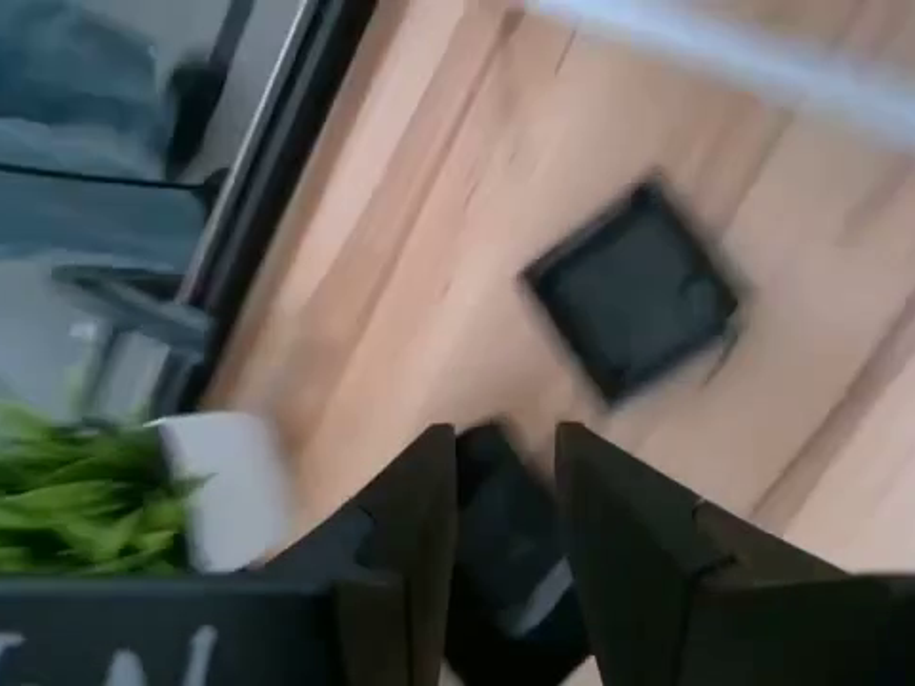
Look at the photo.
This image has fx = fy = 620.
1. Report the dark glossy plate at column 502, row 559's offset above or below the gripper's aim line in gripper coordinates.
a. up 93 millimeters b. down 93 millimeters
b
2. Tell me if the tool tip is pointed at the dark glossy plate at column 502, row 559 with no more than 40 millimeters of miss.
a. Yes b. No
b
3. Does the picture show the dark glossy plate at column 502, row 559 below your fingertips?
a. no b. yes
b
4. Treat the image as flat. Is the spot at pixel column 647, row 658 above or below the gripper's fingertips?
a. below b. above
a
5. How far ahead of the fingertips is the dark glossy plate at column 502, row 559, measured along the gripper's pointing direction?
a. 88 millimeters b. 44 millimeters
a
